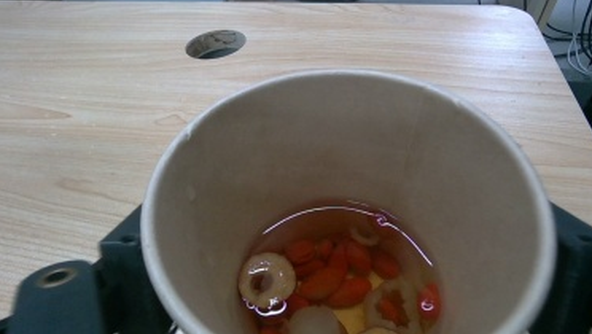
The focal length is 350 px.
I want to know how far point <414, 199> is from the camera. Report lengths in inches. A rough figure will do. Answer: 4 inches from the camera.
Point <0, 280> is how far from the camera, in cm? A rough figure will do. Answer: Depth: 15 centimeters.
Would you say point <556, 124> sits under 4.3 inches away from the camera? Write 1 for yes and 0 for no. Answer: 0
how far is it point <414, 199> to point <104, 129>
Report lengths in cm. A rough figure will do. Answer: Somewhere around 20 centimeters.
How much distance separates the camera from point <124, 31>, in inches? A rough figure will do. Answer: It's about 13 inches away.
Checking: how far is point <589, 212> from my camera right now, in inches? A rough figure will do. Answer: Depth: 6 inches.
